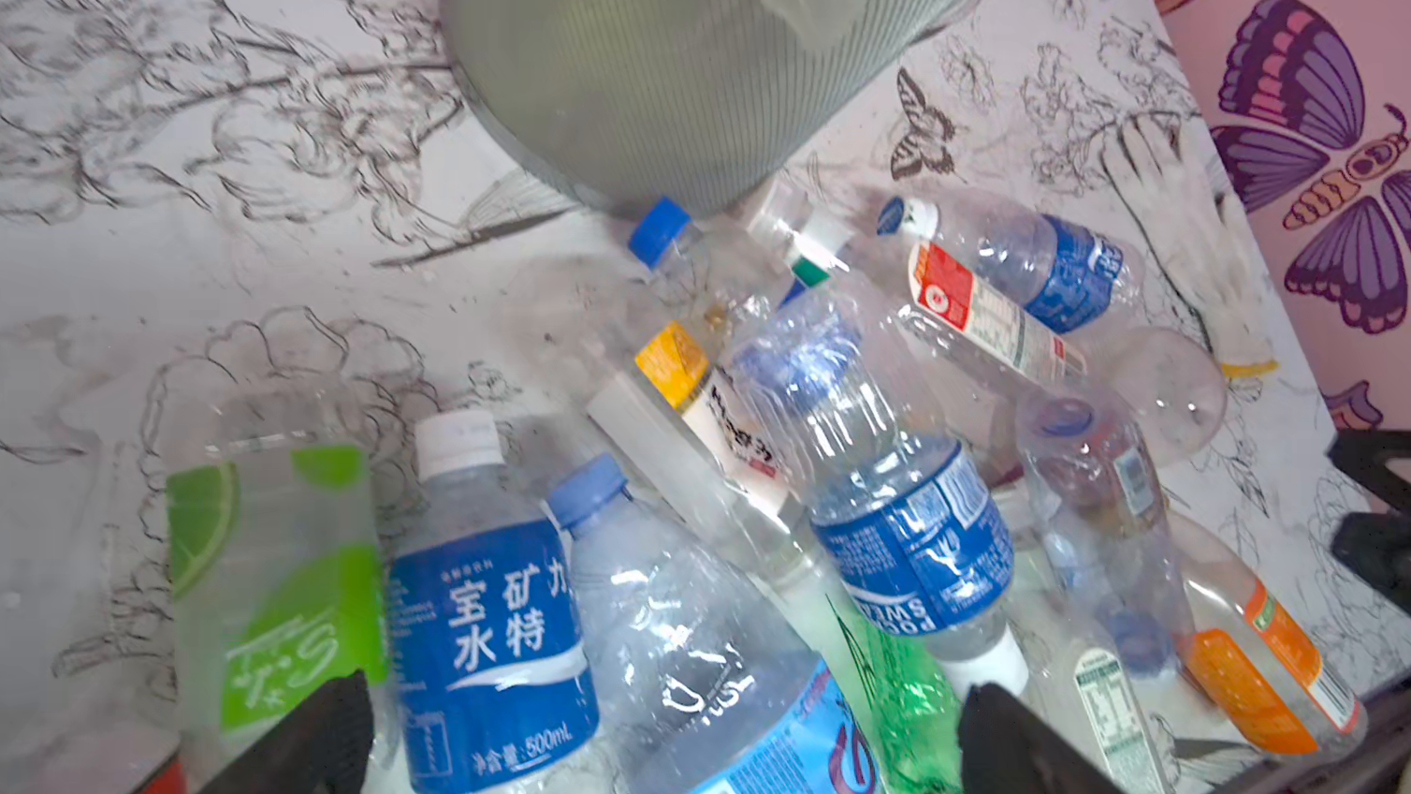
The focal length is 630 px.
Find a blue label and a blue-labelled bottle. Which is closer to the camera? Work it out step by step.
Blue label: at (488, 654), depth ≈ 20.0 cm
Blue-labelled bottle: at (744, 756), depth ≈ 23.2 cm
Compare the depths: 20.0 < 23.2
Answer: blue label
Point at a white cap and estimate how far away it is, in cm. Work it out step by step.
Location: (458, 435)
Edge pixels: (416, 450), (497, 433)
Apparent span = √((497 − 416)² + (450 − 433)²) = 83 px
True span ≈ 2.9 cm
Distance from the camera = focal length × true span / apparent span = 630 × 2.9 / 83 = 22.0 cm
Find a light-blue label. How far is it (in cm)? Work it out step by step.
Location: (925, 556)
Edge pixels: (849, 591), (999, 514)
Apparent span = √((999 − 849)² + (591 − 514)²) = 169 px
True span ≈ 6.1 cm
Distance from the camera = focal length × true span / apparent span = 630 × 6.1 / 169 = 22.7 cm
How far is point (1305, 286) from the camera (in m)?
0.572
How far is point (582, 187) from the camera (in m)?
0.315
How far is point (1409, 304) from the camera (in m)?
0.513
